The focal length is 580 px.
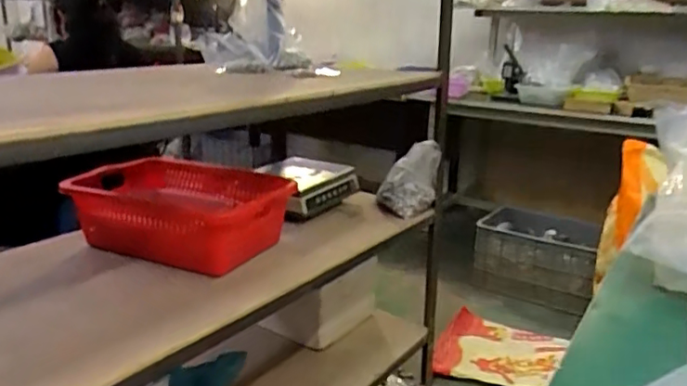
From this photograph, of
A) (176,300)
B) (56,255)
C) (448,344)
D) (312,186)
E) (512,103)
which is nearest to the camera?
(176,300)

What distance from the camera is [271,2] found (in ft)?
6.075

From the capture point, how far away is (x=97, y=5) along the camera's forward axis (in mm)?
2409

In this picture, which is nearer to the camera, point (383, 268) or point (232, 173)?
point (232, 173)

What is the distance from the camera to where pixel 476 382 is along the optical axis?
1776 millimetres

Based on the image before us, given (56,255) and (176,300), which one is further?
(56,255)

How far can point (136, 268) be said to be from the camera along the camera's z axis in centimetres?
123.2

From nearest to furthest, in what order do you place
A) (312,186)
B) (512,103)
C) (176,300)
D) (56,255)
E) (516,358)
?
1. (176,300)
2. (56,255)
3. (312,186)
4. (516,358)
5. (512,103)

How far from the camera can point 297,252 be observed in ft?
4.481

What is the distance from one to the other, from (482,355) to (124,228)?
125.3 cm

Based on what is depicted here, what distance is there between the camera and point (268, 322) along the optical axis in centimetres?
173.5

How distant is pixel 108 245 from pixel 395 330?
838mm

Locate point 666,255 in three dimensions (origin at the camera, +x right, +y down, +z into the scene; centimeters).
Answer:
(45.5, 8.8, 81.2)

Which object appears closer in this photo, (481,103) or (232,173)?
(232,173)

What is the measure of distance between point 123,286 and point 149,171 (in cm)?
41.8

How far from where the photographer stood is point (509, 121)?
2.484m

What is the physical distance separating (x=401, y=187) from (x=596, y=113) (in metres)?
1.176

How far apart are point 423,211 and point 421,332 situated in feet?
1.214

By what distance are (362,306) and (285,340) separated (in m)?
0.258

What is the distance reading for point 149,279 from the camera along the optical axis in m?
1.208

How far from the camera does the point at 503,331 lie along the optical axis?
201.7 centimetres

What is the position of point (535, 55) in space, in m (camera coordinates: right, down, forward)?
(0.794, -0.571, 2.384)

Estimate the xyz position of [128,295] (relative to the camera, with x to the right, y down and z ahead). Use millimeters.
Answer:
(-438, 209, 1172)
